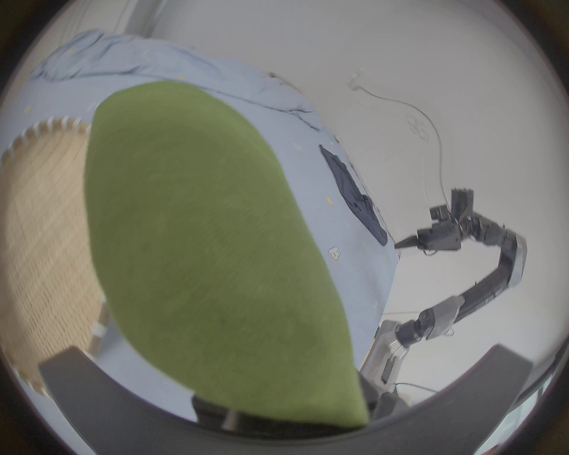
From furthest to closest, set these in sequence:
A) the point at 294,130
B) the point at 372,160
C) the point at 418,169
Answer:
the point at 372,160
the point at 418,169
the point at 294,130

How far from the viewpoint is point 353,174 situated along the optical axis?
0.951m

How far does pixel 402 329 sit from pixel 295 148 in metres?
0.737

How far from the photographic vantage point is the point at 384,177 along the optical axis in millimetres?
915

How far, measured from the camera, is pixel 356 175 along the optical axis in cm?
98.0

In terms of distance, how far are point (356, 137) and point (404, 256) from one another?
3.048ft

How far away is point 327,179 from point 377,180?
24.11 inches

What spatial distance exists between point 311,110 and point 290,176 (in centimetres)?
69.0

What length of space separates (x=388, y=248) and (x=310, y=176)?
2.159ft

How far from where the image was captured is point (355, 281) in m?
0.413

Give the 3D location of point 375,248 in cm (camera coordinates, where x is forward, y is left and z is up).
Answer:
(63.9, -41.9, -9.9)

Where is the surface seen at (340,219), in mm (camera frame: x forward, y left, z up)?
(513, -195, 26)

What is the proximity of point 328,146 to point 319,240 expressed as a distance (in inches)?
29.01

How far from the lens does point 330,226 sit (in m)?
0.447

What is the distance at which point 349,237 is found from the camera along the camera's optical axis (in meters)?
0.502

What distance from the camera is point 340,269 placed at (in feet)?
1.281

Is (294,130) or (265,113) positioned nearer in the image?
(265,113)

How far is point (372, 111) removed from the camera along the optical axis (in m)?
0.859

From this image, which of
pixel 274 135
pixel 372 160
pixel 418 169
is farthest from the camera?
pixel 372 160

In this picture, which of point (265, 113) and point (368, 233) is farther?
point (368, 233)

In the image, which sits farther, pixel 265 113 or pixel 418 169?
pixel 418 169

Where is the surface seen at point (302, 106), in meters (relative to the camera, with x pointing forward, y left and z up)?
(0.729, -0.104, 0.689)

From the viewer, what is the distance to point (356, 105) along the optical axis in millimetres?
929
